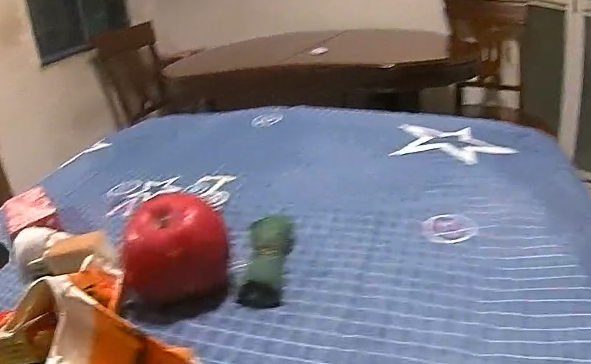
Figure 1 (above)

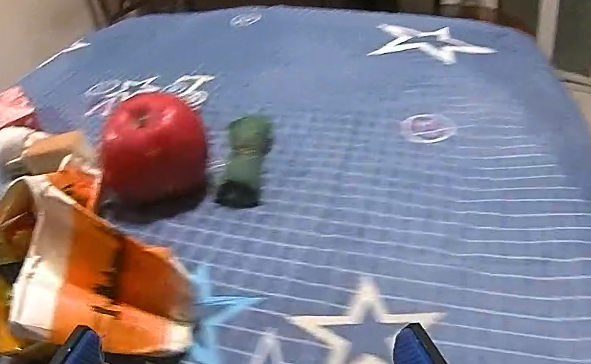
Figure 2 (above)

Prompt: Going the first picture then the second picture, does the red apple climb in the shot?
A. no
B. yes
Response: B

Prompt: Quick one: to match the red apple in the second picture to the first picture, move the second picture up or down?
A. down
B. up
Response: A

